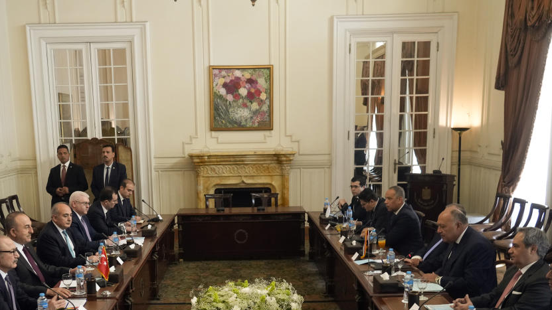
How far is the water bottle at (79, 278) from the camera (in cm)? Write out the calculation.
Edge pixels: (79, 265), (80, 295)
Real span ≈ 23.7 cm
Span in the image = √((80 − 79)² + (295 − 265)²) = 30 px
Focal length ≈ 570 px
Depth = focal length × real span ÷ span in the image = 570 × 23.7 ÷ 30 = 450.3 cm
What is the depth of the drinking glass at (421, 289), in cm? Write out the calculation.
Edge pixels: (420, 279), (420, 299)
Real span ≈ 16.1 cm
Span in the image = 299 − 279 = 20 px
Depth = focal length × real span ÷ span in the image = 570 × 16.1 ÷ 20 = 458.9 cm
